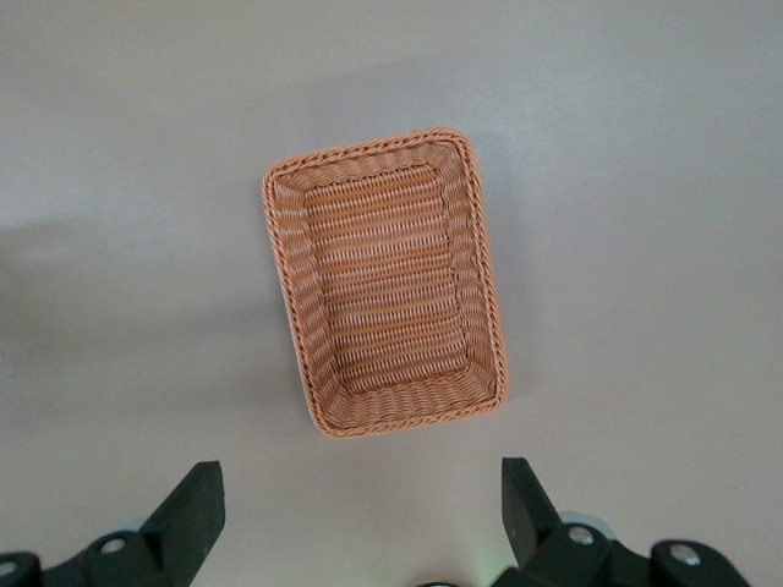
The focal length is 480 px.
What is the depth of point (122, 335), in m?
0.632
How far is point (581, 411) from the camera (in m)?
0.636
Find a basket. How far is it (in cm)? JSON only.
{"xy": [376, 220], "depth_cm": 59.5}
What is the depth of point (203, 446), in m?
0.655
